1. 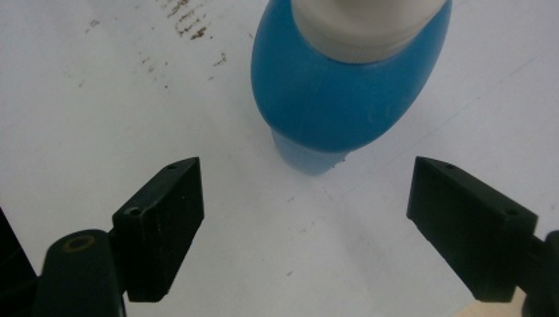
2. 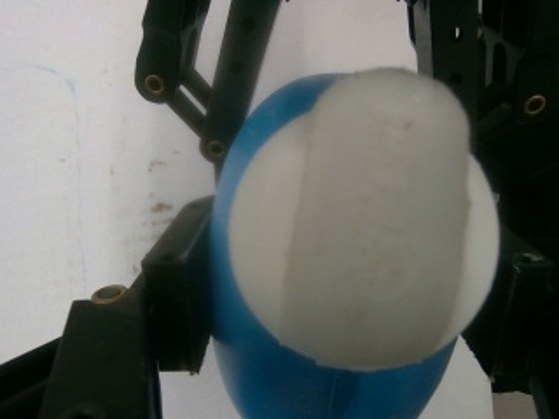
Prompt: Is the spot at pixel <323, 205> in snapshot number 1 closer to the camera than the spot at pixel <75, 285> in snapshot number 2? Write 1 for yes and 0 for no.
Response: 1

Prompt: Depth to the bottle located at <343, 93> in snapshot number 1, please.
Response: About 7.2 centimetres

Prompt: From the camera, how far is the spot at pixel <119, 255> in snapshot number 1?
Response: About 6.8 centimetres

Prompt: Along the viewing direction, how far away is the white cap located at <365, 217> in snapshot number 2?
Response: About 5.6 centimetres

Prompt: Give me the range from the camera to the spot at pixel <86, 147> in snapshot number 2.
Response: About 29.4 centimetres

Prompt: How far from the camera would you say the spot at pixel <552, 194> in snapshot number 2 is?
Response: About 39.5 centimetres

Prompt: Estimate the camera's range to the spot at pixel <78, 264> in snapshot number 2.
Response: About 28.7 centimetres

